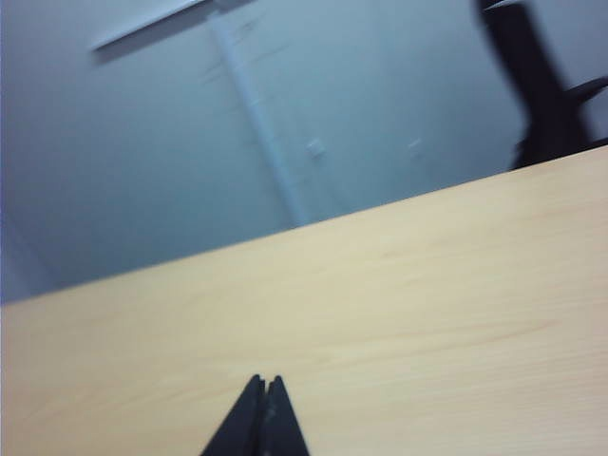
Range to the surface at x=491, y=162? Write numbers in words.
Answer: One hundred eighty-three centimetres.
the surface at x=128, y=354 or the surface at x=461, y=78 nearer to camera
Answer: The surface at x=128, y=354.
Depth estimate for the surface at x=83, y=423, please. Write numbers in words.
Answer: Forty-six centimetres.
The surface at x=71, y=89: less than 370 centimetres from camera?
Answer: Yes.
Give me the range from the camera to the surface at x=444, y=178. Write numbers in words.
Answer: One hundred eighty-nine centimetres.
